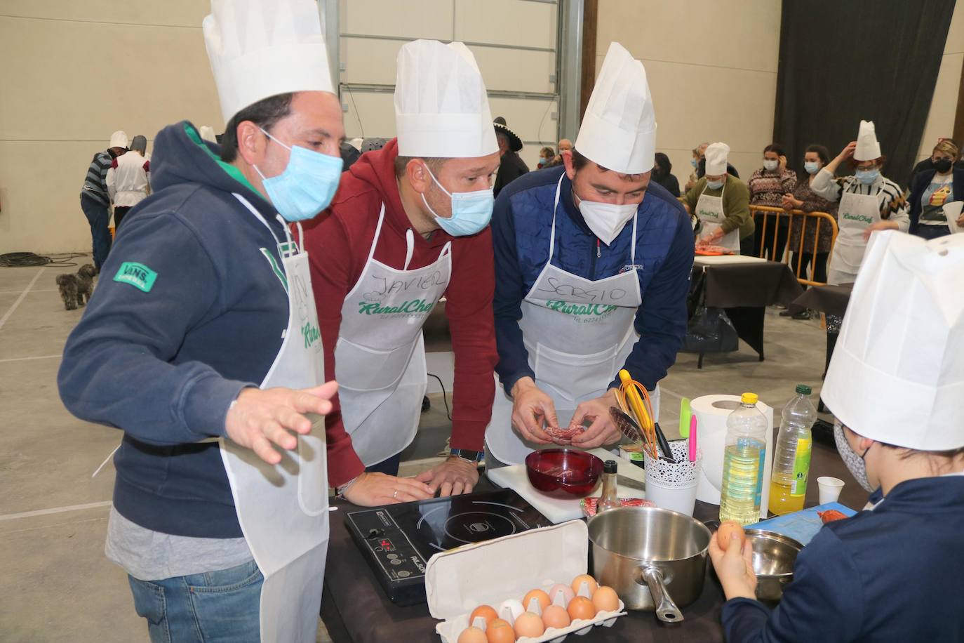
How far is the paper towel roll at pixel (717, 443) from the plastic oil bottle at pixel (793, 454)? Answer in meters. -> 0.15 m
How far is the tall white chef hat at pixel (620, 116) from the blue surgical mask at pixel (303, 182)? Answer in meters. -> 0.94 m
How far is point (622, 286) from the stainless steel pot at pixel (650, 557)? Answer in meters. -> 0.96 m
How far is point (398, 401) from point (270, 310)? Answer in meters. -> 1.00 m
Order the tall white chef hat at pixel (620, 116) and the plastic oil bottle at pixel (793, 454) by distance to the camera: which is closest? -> the plastic oil bottle
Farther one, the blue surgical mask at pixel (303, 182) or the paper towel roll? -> the paper towel roll
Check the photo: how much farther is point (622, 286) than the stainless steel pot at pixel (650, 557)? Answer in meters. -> 0.84 m
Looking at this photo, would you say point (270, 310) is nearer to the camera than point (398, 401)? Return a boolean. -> true
